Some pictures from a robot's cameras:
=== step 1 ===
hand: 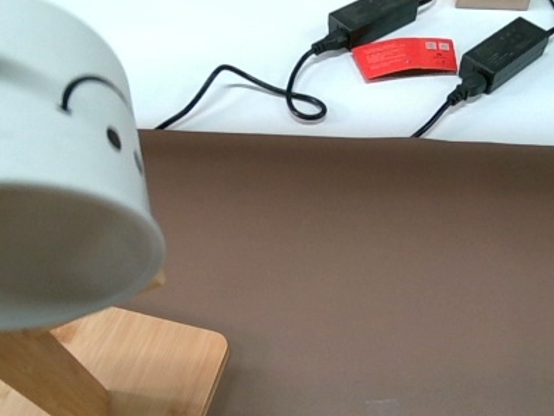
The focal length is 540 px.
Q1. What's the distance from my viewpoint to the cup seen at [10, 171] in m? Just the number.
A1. 0.149

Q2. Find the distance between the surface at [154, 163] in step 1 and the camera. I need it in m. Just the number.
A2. 0.545

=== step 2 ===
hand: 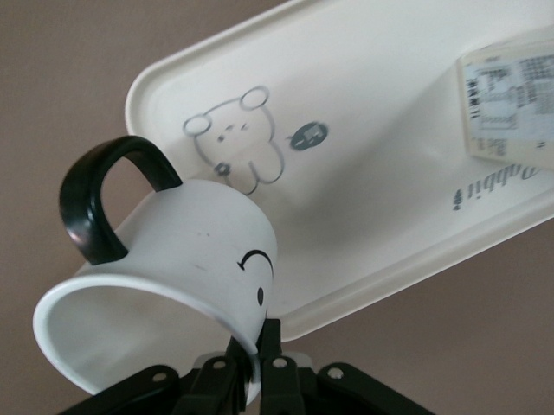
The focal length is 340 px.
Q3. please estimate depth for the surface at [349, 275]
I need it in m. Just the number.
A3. 0.271

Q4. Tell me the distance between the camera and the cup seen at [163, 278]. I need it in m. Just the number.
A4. 0.113

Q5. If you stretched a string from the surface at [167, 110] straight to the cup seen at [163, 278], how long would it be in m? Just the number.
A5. 0.137

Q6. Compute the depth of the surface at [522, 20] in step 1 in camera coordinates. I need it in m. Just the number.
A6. 0.619

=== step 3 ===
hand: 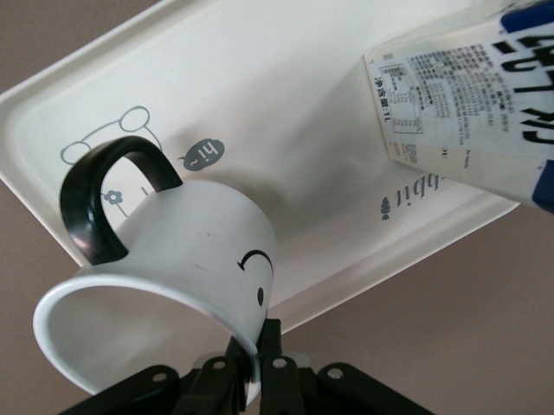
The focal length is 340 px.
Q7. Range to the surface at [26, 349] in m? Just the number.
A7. 0.241

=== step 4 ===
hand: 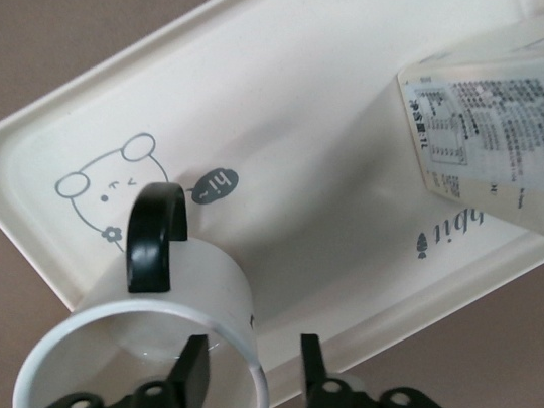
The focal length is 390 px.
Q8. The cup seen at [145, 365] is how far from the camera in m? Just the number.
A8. 0.218

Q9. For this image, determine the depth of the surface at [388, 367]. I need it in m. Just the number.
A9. 0.263

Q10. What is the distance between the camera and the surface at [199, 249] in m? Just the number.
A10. 0.208

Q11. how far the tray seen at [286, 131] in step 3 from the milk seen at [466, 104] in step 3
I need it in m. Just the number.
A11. 0.104

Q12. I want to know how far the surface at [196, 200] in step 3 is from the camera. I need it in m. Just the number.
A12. 0.155

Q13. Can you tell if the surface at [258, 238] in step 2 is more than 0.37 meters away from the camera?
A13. No.

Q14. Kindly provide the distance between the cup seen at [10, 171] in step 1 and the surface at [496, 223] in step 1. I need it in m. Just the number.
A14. 0.416

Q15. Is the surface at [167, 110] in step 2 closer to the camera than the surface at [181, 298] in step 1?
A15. Yes.

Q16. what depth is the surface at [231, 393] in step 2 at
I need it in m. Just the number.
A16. 0.106

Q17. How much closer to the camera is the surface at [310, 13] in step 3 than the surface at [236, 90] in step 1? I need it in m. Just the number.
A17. 0.422

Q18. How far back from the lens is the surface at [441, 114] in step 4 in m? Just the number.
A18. 0.189

